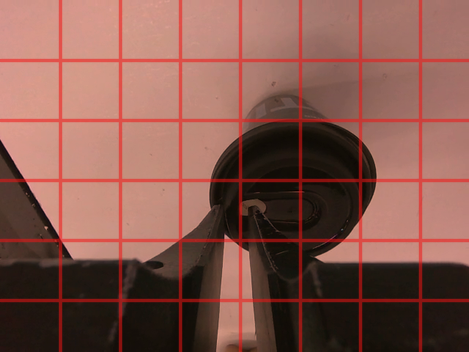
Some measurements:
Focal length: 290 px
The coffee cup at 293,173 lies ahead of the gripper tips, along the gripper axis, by 0.7 centimeters.
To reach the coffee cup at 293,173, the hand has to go right.
